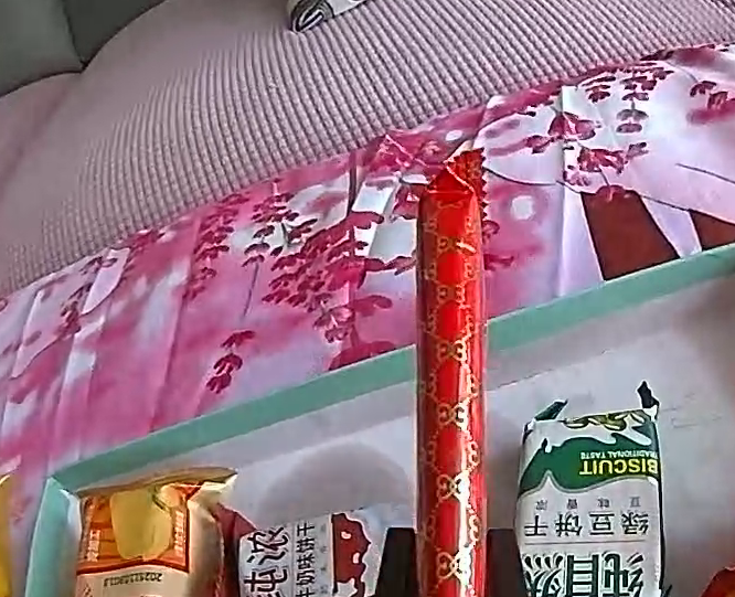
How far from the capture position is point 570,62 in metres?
0.390

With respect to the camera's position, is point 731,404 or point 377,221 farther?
point 377,221

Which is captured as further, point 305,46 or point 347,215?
point 305,46

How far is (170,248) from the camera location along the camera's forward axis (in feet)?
1.259

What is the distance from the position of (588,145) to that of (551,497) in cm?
21.3

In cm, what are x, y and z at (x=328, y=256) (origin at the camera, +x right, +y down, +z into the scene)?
(-1.9, -2.0, 32.6)

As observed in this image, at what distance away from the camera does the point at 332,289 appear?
31.0 centimetres

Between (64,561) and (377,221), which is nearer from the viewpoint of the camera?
(64,561)

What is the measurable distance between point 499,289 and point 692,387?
0.298ft

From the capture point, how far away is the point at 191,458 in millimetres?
248

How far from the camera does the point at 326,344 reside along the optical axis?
0.287 metres

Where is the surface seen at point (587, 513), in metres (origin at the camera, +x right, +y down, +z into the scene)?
(0.059, 0.057, 0.169)

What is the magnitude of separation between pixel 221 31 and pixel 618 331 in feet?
1.626

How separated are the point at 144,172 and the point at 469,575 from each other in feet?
1.457

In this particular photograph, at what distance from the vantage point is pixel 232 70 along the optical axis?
508mm

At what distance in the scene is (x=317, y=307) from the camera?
30.5cm

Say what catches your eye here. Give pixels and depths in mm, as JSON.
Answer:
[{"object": "thin red packet", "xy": [453, 432], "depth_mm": 82}, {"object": "teal tray", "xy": [604, 304], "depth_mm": 223}]

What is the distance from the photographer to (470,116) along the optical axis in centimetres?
37.7
